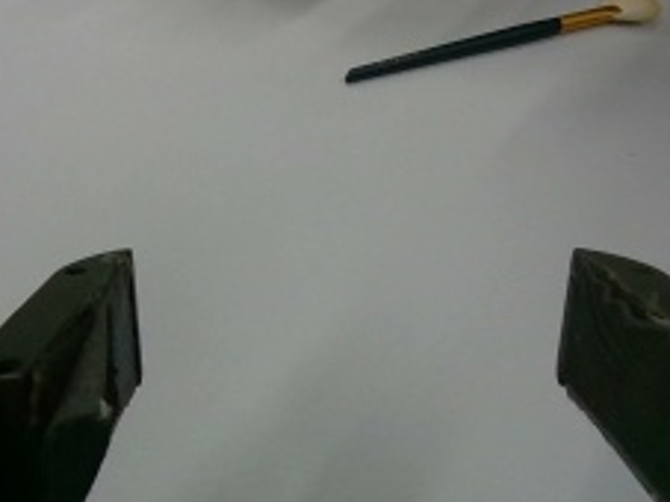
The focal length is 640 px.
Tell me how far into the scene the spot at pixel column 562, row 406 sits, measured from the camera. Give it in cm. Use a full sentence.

The distance between the lens and the spot at pixel column 562, row 406 is 18.8 cm.

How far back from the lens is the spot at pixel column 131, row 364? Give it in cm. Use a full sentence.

From the lens, the spot at pixel column 131, row 364 is about 9.3 cm away.

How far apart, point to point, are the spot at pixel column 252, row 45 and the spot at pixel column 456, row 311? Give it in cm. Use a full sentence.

The estimated distance from the spot at pixel column 456, row 311 to the spot at pixel column 252, row 45 is 15.4 cm.

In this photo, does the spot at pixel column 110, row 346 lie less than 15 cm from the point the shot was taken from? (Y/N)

Y

